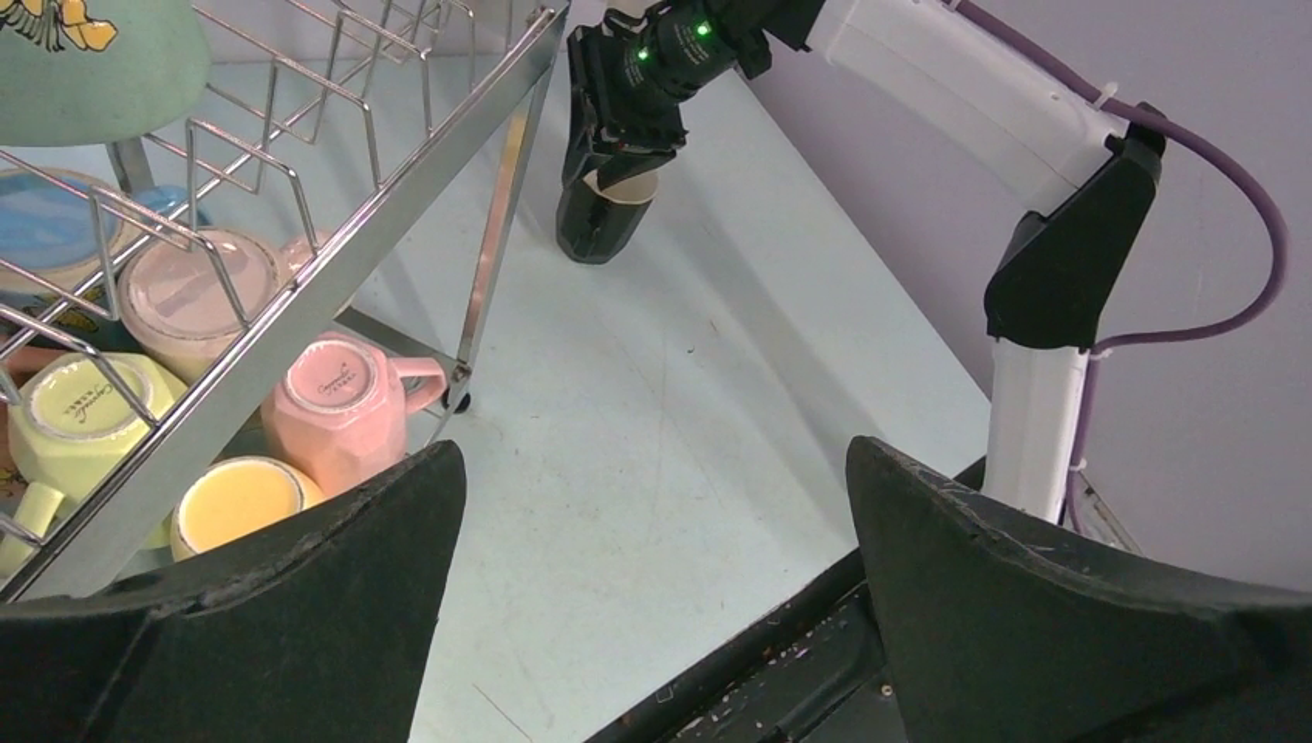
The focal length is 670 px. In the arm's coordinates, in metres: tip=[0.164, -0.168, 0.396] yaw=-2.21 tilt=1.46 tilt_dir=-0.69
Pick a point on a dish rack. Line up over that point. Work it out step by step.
Dish rack: at (161, 457)
Spot straight below the gripper: (447, 686)
Offset right in the image ≈ -0.100 m
Offset up in the image ≈ -0.005 m (measured in the arm's xy plane; from this camera angle, the point appears above the landing spot)
Image right, in the arm's axes = (cos(yaw), sin(yaw)) = (cos(-2.21), sin(-2.21)) = (-0.597, -0.803)
Image up, in the arm's axes = (-sin(yaw), cos(yaw)) = (0.803, -0.597)
Move = offset right * image right + offset up * image up = -0.100 * (-0.597, -0.803) + (-0.005) * (0.803, -0.597) = (0.056, 0.083) m
Target = tip + move = (0.164, -0.168) + (0.056, 0.083) = (0.220, -0.085) m
Length of the move = sqrt(0.056^2 + 0.083^2) = 0.100 m
Lined up to begin with (within 0.02 m)? 0.100 >= 0.02, so no
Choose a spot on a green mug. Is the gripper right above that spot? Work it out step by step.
Green mug: at (102, 58)
Spot straight below the gripper: (447, 686)
Offset right in the image ≈ -0.151 m
Offset up in the image ≈ 0.106 m
Image right, in the arm's axes = (cos(yaw), sin(yaw)) = (cos(-2.21), sin(-2.21)) = (-0.597, -0.803)
Image up, in the arm's axes = (-sin(yaw), cos(yaw)) = (0.803, -0.597)
Move = offset right * image right + offset up * image up = -0.151 * (-0.597, -0.803) + 0.106 * (0.803, -0.597) = (0.175, 0.058) m
Target = tip + move = (0.164, -0.168) + (0.175, 0.058) = (0.339, -0.110) m
Length of the move = sqrt(0.175^2 + 0.058^2) = 0.184 m
Lined up (within 0.02 m)? 0.184 >= 0.02, so no
